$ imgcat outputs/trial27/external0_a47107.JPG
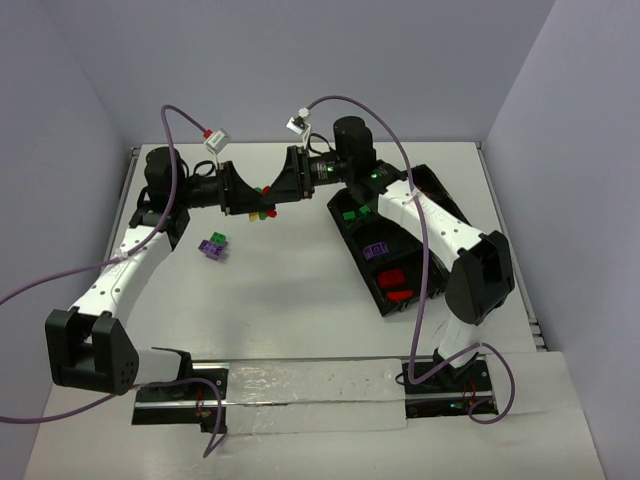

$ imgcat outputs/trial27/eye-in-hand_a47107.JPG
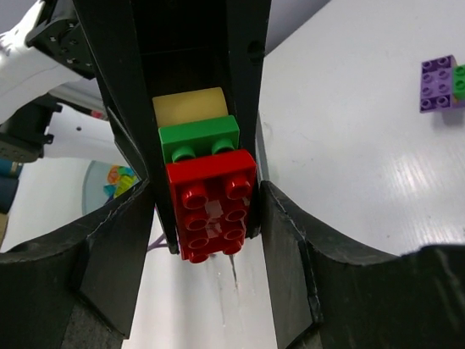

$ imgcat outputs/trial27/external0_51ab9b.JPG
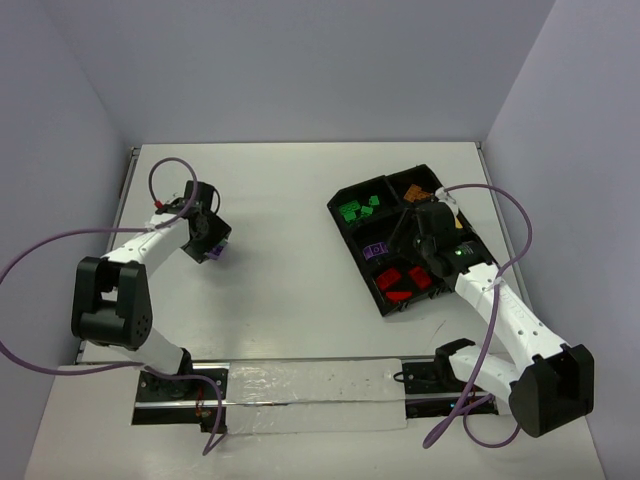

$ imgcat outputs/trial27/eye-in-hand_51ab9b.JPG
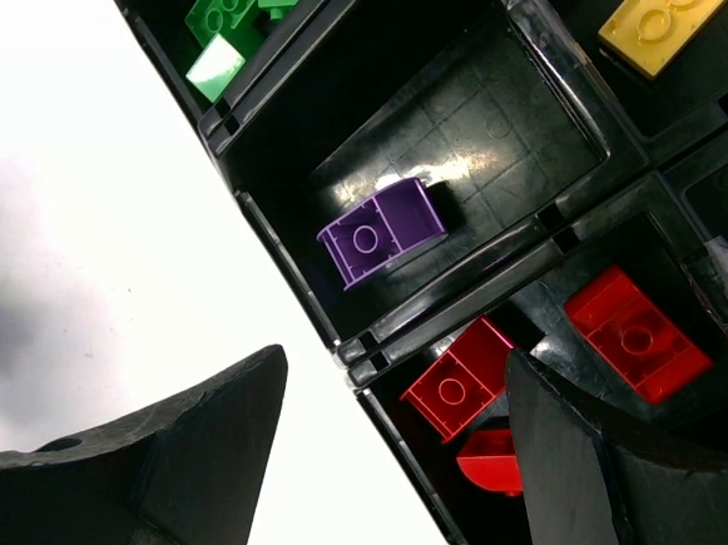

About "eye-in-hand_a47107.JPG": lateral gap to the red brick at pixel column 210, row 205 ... Right by 0.2 cm
